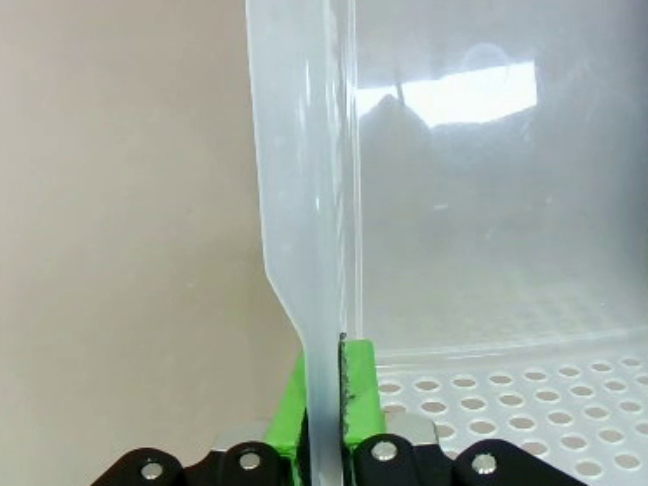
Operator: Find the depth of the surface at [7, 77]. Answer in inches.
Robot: 8.1 inches
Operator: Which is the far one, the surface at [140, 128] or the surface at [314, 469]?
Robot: the surface at [140, 128]
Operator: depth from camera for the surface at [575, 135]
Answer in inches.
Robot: 8.3 inches
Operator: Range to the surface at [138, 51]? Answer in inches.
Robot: 8.1 inches
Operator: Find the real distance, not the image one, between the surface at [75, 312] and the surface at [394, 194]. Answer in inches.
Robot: 5.1 inches
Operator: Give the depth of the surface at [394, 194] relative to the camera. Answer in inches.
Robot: 8.6 inches
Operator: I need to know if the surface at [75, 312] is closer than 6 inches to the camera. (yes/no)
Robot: no
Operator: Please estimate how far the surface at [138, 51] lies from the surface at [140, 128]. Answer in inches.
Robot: 1.1 inches
